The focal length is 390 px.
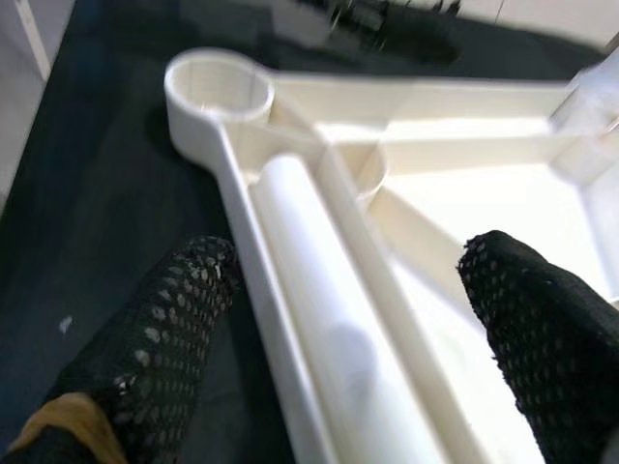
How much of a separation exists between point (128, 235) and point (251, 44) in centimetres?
17.4

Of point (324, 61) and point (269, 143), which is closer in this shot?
point (269, 143)

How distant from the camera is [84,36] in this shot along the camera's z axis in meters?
0.234

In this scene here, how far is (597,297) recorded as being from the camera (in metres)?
0.068

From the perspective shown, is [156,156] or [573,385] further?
[156,156]

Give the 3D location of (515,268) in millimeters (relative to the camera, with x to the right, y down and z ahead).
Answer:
(43, 8, 79)

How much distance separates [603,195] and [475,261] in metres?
0.241

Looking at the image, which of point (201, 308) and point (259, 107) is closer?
point (201, 308)

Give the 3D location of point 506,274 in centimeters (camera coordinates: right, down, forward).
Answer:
(4.2, 1.0, 8.1)

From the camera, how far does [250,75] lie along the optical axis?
0.675ft

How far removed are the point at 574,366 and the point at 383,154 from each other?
0.169 metres

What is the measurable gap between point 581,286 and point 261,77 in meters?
0.176

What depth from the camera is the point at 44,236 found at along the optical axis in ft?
0.503

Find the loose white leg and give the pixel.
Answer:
[309,300]

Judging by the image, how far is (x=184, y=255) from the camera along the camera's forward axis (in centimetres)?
8.2

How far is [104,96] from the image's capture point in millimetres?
208

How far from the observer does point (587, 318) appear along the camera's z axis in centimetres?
6.3

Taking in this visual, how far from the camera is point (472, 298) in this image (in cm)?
9.4
